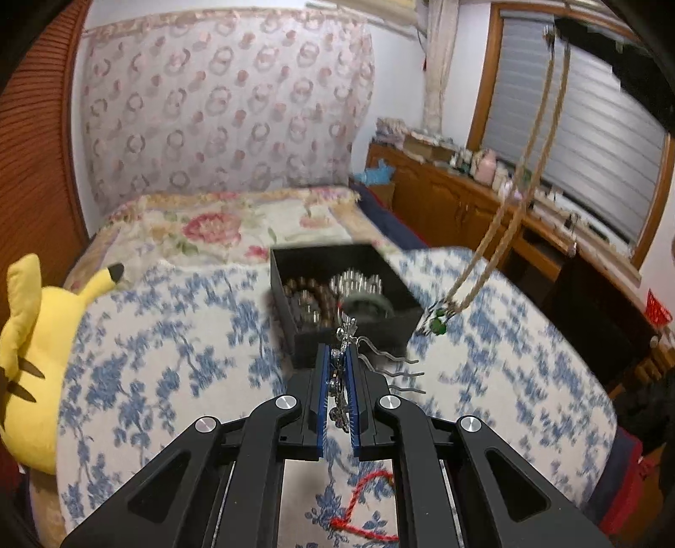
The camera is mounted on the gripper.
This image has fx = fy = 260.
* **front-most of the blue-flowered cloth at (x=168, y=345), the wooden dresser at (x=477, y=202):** the blue-flowered cloth
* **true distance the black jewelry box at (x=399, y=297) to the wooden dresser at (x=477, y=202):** 1.35 meters
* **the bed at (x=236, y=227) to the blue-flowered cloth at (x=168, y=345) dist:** 0.85 meters
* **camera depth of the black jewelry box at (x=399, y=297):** 0.28 meters
